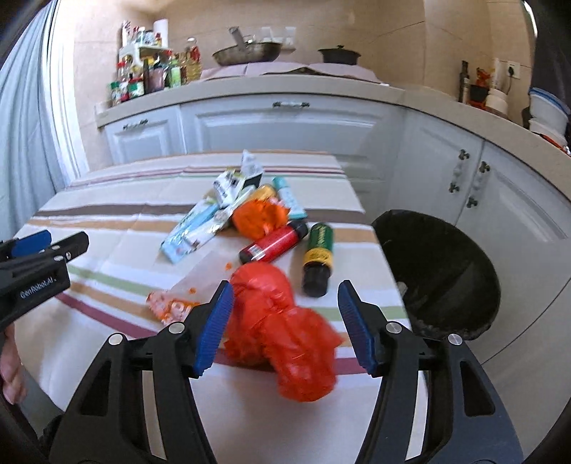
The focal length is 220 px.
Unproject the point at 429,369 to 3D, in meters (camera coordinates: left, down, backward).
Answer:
(-0.055, 0.054, -0.059)

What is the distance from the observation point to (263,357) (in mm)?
106

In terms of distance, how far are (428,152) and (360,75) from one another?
0.36m

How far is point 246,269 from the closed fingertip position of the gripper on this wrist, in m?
0.03

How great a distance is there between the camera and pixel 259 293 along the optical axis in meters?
0.12

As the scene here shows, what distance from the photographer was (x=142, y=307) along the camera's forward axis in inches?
5.70

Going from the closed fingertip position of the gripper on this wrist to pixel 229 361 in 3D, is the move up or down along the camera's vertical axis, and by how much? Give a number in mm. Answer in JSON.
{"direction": "down", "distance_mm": 47}

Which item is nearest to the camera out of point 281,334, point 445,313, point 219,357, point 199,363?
point 199,363

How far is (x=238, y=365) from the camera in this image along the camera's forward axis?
11.8cm

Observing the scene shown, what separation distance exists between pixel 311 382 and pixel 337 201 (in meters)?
0.23

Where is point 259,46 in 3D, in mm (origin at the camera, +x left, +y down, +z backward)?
(107, -727, -639)

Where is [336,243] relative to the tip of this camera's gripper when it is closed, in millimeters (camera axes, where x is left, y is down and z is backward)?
(-47, -24, -81)

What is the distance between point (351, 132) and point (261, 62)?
1.569 feet

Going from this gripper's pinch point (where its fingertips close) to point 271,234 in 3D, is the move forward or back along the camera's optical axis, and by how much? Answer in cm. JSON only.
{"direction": "forward", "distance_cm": 6.1}

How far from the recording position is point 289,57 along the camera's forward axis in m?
0.92

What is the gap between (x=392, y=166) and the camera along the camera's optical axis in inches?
30.14

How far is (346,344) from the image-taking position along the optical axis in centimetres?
12.9

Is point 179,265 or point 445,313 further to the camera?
point 445,313

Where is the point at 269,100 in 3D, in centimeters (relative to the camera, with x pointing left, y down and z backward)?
(5.3, -41.7, -62.1)

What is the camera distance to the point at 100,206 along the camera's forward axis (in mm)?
279

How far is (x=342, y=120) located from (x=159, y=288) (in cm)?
72.2

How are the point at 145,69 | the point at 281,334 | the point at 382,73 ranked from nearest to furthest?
1. the point at 281,334
2. the point at 145,69
3. the point at 382,73

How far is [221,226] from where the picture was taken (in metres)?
0.22

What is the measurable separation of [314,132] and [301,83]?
17.7 cm

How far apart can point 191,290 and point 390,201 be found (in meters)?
0.86

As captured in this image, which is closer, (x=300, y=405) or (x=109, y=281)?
(x=300, y=405)

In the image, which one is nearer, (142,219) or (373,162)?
(142,219)
